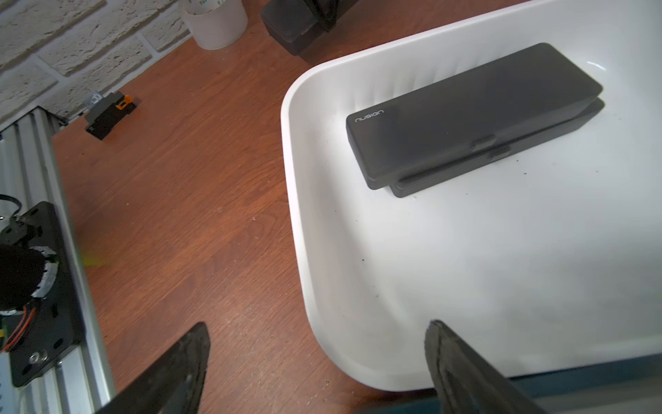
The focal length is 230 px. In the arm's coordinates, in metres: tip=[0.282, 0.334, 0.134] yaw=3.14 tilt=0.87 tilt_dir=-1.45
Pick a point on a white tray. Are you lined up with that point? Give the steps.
White tray: at (322, 251)
Where the gripper would land if lowered vertically: (333, 326)
Offset right in the image ≈ -0.009 m
Offset up in the image ≈ 0.049 m
Image right, in the arm's axes = (cos(yaw), sin(yaw)) = (cos(3.14), sin(3.14)) = (-1.000, 0.002)
Image up, in the arm's axes = (-sin(yaw), cos(yaw)) = (-0.002, -1.000)
Move = offset right · image right + offset up · image up = -0.009 · (-1.000, 0.002) + 0.049 · (-0.002, -1.000) = (0.009, -0.049) m
New position = tip + move = (0.282, 0.334) + (0.009, -0.049) = (0.291, 0.285) m
Distance to move = √(0.009² + (-0.049)²) = 0.050 m
Lined up (within 0.02 m)? 0.050 ≥ 0.02, so no
